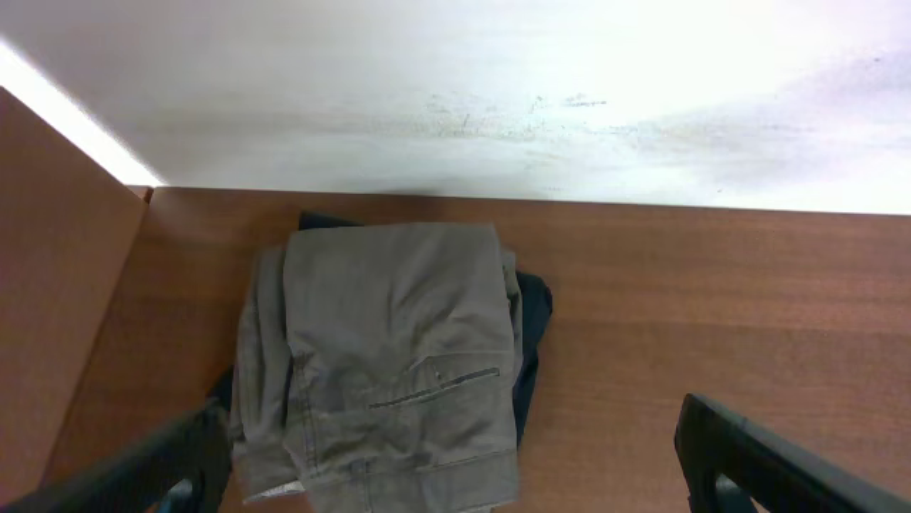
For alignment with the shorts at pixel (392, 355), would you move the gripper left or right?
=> Left
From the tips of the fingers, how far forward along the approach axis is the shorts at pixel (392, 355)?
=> 26.6 centimeters
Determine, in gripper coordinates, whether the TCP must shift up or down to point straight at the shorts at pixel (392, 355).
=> Down
